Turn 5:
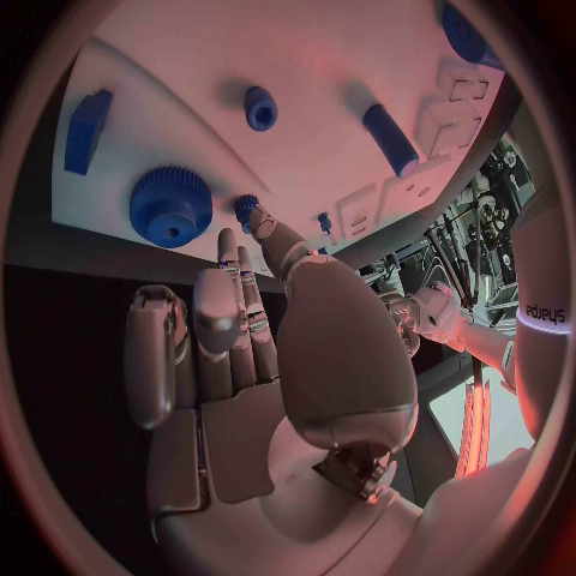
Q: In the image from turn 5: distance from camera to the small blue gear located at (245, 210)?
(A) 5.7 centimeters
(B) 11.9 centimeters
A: B
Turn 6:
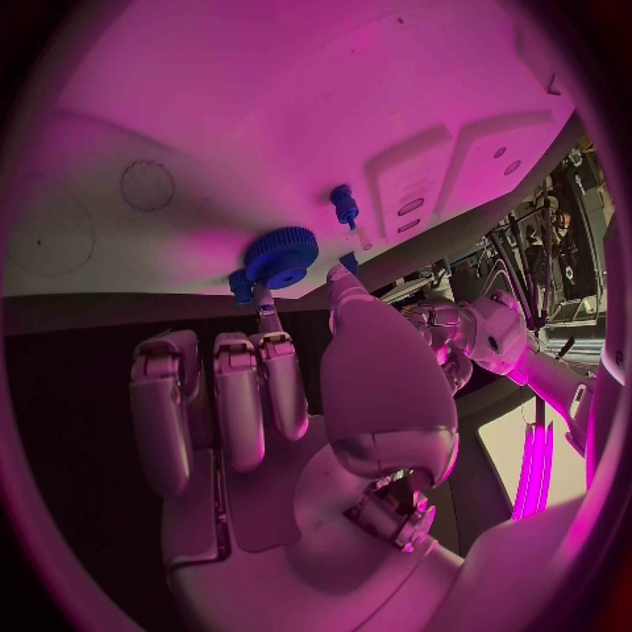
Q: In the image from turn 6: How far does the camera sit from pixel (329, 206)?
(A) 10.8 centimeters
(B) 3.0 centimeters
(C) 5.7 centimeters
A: A
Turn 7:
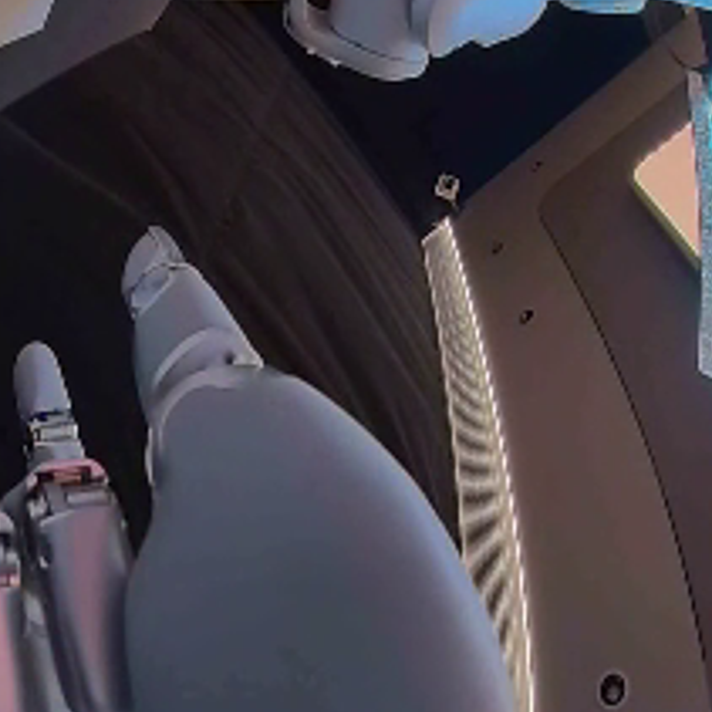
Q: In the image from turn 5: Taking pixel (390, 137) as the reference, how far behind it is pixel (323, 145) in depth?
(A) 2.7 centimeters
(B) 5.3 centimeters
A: A
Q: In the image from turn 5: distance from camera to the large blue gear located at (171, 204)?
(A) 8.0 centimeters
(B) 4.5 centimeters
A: A
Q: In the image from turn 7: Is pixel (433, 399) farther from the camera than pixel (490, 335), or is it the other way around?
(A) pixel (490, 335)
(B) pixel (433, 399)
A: A
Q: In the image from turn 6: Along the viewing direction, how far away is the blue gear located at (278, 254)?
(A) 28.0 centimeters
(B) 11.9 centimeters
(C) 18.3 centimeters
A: B
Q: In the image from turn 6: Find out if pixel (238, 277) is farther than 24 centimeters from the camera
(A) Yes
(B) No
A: B
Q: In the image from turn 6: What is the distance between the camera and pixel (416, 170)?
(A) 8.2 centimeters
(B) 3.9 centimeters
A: A
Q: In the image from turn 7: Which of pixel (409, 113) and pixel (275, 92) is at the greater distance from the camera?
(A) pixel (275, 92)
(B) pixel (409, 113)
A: B
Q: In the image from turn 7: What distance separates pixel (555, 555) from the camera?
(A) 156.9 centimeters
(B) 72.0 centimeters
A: A
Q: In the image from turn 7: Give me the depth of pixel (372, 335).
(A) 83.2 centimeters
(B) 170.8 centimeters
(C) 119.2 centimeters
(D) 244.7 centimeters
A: B
